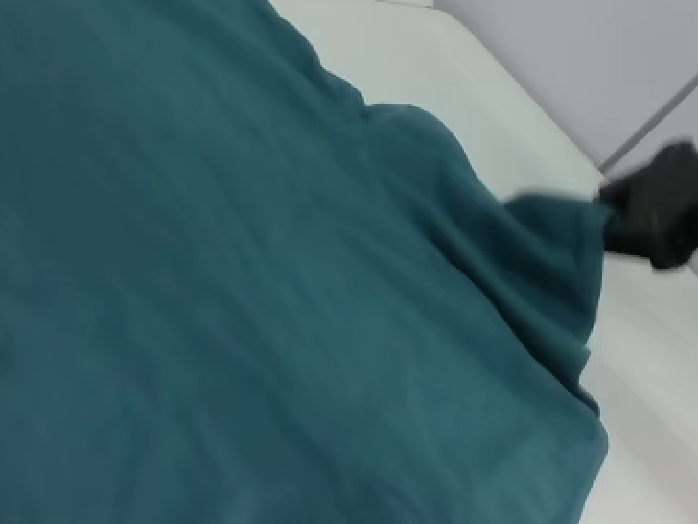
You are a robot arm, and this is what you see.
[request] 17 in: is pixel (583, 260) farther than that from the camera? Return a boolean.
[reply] true
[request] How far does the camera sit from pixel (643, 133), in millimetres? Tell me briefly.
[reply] From the lens, pixel (643, 133) is about 841 mm away.
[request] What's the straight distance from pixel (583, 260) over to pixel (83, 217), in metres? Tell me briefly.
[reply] Pixel (83, 217) lies at a distance from pixel (583, 260) of about 0.268 m.
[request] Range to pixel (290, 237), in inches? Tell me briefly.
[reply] The z-distance from the camera to pixel (290, 237) is 19.6 in.
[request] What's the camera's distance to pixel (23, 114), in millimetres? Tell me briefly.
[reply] The estimated depth of pixel (23, 114) from the camera is 433 mm.
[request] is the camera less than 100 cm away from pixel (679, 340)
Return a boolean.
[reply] true
